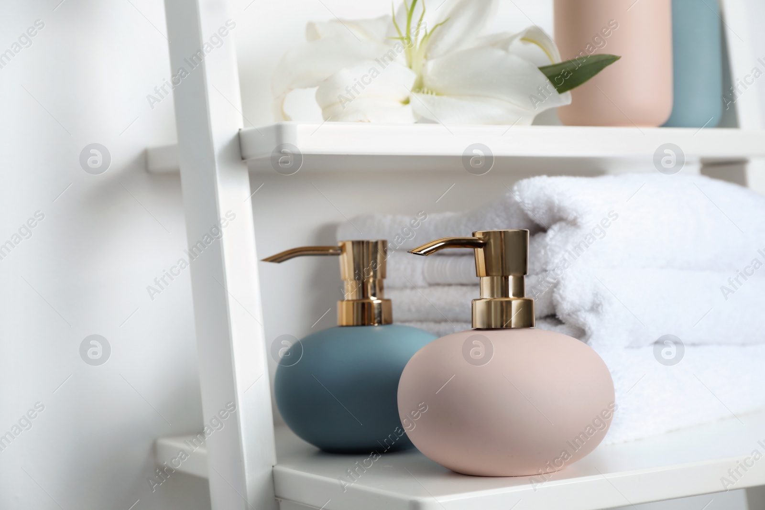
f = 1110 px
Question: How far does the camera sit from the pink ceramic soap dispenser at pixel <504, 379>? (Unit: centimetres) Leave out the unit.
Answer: 59.0

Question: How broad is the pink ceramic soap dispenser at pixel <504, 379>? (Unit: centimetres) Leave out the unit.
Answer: 11.1

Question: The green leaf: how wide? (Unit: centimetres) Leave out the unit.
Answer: 1.7

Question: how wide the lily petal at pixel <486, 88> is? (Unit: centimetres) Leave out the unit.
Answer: 4.7

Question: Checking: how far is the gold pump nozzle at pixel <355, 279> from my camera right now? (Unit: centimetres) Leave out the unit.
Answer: 69.5

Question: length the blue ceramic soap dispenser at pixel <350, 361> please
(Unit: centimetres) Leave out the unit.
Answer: 12.9

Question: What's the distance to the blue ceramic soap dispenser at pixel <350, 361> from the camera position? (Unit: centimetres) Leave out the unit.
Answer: 67.4

